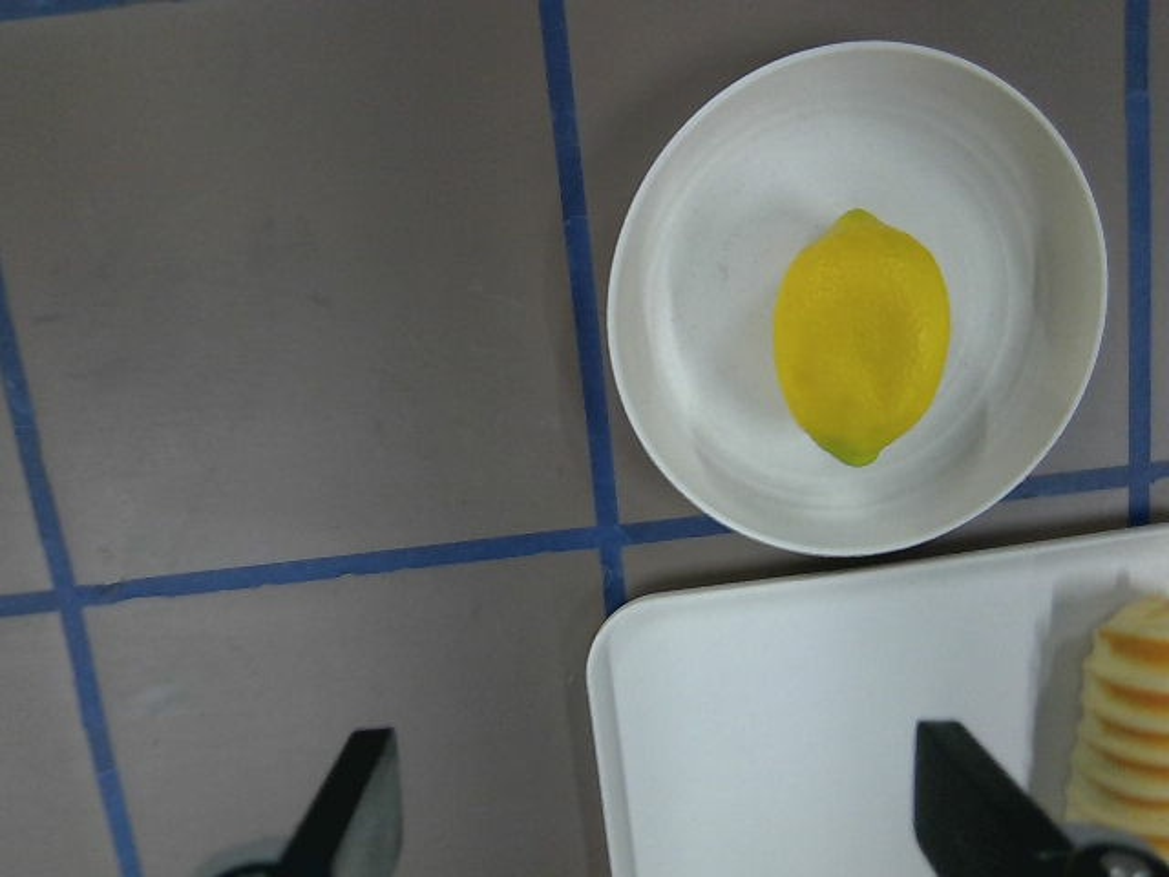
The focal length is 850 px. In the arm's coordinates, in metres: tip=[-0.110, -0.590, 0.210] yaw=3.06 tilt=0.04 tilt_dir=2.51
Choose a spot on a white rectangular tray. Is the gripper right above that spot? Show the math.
White rectangular tray: pixel (757, 707)
Where the gripper would land: (598, 506)
Error right in the image ≈ 0.071 m
Error up in the image ≈ -0.098 m
Image right, in the arm's axes = (cos(yaw), sin(yaw)) = (cos(3.06), sin(3.06)) = (-0.997, 0.082)
Image up, in the arm's axes = (-sin(yaw), cos(yaw)) = (-0.082, -0.997)
Move = error right * image right + error up * image up = 0.071 * (-0.997, 0.082) + (-0.098) * (-0.082, -0.997) = (-0.063, 0.104) m
Target = tip + move = (-0.110, -0.590) + (-0.063, 0.104) = (-0.173, -0.486) m
Length of the move = sqrt((-0.063)^2 + 0.104^2) = 0.122 m
Lined up (within 0.02 m)? 0.122 >= 0.02, so no
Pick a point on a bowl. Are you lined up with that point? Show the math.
Bowl: pixel (903, 132)
Where the gripper would land: (598, 506)
Error right in the image ≈ 0.123 m
Error up in the image ≈ 0.152 m
Image right, in the arm's axes = (cos(yaw), sin(yaw)) = (cos(3.06), sin(3.06)) = (-0.997, 0.082)
Image up, in the arm's axes = (-sin(yaw), cos(yaw)) = (-0.082, -0.997)
Move = error right * image right + error up * image up = 0.123 * (-0.997, 0.082) + 0.152 * (-0.082, -0.997) = (-0.135, -0.141) m
Target = tip + move = (-0.110, -0.590) + (-0.135, -0.141) = (-0.245, -0.731) m
Length of the move = sqrt((-0.135)^2 + (-0.141)^2) = 0.195 m
Lined up (within 0.02 m)? 0.195 >= 0.02, so no
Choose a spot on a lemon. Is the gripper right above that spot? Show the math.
Lemon: pixel (863, 311)
Where the gripper would land: (598, 506)
Error right in the image ≈ 0.091 m
Error up in the image ≈ 0.081 m
Image right, in the arm's axes = (cos(yaw), sin(yaw)) = (cos(3.06), sin(3.06)) = (-0.997, 0.082)
Image up, in the arm's axes = (-sin(yaw), cos(yaw)) = (-0.082, -0.997)
Move = error right * image right + error up * image up = 0.091 * (-0.997, 0.082) + 0.081 * (-0.082, -0.997) = (-0.097, -0.073) m
Target = tip + move = (-0.110, -0.590) + (-0.097, -0.073) = (-0.207, -0.663) m
Length of the move = sqrt((-0.097)^2 + (-0.073)^2) = 0.121 m
Lined up (within 0.02 m)? 0.121 >= 0.02, so no
